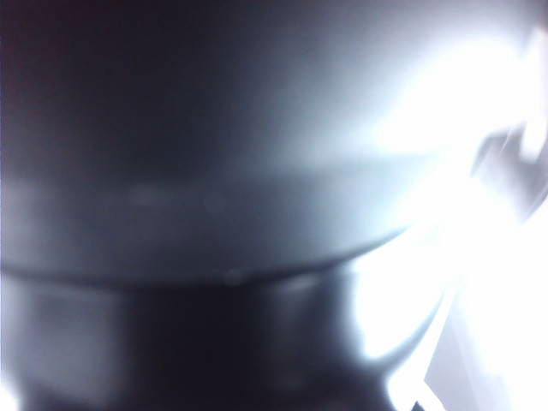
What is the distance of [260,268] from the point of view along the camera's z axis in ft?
0.294

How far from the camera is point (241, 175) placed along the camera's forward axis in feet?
0.269

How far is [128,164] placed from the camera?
75 mm
